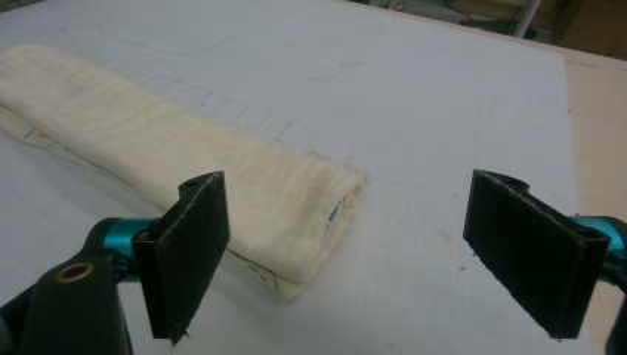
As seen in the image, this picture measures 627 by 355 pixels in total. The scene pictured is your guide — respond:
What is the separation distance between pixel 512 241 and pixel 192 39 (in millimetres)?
352

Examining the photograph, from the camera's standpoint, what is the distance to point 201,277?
3.19 inches

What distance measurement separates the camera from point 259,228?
0.155m

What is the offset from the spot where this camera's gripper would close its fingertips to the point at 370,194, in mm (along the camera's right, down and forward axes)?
(26, 4, 85)

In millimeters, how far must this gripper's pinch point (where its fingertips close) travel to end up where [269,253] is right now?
50

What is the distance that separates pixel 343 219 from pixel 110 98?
0.606 feet

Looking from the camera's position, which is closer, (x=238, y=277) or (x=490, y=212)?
(x=490, y=212)

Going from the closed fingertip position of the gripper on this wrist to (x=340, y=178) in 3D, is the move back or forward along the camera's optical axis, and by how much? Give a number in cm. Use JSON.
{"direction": "forward", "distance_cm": 5.7}

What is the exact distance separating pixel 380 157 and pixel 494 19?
240.1cm

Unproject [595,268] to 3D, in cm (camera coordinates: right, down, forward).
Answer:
(5.6, 1.8, 6.3)

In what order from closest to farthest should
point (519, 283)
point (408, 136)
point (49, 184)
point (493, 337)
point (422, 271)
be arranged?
1. point (519, 283)
2. point (493, 337)
3. point (422, 271)
4. point (49, 184)
5. point (408, 136)

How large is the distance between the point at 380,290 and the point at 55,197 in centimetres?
19.0

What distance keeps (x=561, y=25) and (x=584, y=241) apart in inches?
96.04

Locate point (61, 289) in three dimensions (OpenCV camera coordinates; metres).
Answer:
(-0.043, 0.019, 0.054)

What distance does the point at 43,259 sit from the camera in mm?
159

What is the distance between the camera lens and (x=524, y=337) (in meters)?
0.143

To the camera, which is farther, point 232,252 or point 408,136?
point 408,136

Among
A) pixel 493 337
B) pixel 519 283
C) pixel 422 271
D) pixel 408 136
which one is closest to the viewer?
pixel 519 283

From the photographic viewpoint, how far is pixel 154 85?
0.273 metres

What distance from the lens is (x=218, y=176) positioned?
0.314 ft

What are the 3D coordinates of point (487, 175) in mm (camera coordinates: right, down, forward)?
(49, 0, 90)

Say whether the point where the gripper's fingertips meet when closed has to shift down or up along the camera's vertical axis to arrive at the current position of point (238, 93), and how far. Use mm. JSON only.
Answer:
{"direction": "up", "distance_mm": 76}

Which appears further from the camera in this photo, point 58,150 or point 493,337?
point 58,150

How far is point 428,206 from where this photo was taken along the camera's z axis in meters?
0.193

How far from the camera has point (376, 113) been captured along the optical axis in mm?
257

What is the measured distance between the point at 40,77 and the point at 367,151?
25.2 centimetres

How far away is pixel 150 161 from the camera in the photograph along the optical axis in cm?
18.3
